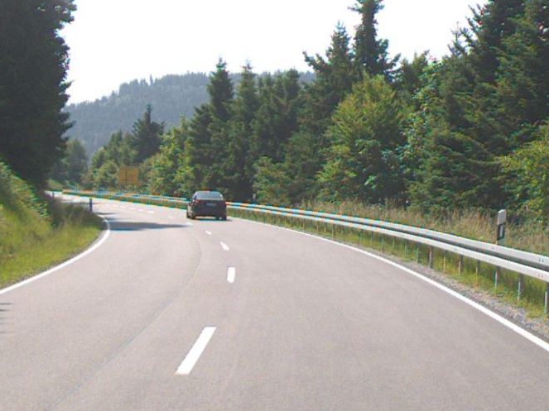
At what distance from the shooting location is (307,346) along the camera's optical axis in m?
13.6

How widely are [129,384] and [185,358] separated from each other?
5.49ft

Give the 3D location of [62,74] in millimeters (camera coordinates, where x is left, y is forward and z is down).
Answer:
(9948, 63642, -5915)

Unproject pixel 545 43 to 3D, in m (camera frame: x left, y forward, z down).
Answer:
(-10.20, 49.72, -5.81)

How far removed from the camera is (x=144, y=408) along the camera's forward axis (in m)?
9.56

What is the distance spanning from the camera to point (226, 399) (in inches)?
402

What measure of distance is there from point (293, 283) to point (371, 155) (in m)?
47.1

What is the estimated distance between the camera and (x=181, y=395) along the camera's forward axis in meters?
10.2

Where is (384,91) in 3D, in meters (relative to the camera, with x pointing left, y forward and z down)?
(-6.03, 72.69, -5.93)

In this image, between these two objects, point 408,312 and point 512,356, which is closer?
point 512,356

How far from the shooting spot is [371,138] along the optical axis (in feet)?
236

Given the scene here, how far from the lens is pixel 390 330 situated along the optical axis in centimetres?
1536

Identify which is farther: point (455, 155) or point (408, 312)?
point (455, 155)

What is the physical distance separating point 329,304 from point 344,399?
8.69 m

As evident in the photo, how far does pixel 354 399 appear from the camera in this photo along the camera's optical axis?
33.0 feet

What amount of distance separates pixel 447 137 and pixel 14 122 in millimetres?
19717

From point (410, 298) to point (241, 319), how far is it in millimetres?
4347

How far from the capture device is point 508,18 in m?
57.9

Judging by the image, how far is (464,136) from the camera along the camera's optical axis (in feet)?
167

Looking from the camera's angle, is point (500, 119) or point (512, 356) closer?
point (512, 356)

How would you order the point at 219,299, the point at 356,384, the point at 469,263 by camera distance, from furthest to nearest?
the point at 469,263 > the point at 219,299 > the point at 356,384

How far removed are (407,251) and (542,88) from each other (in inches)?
744

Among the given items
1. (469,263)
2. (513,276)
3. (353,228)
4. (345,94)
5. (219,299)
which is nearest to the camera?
(219,299)
